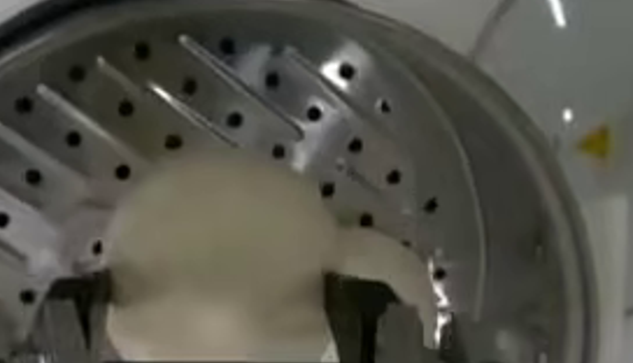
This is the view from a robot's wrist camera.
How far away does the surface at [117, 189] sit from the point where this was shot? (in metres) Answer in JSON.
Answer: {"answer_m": 0.313}
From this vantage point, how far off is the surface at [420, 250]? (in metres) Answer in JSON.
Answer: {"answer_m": 0.372}
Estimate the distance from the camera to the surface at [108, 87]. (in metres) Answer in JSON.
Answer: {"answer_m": 0.298}
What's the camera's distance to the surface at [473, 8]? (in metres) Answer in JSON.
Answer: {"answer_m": 0.505}
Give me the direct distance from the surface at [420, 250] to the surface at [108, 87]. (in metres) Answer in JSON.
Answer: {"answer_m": 0.164}
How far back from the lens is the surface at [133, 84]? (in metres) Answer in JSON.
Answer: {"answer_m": 0.301}
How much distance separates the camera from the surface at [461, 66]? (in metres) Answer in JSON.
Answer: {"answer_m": 0.268}
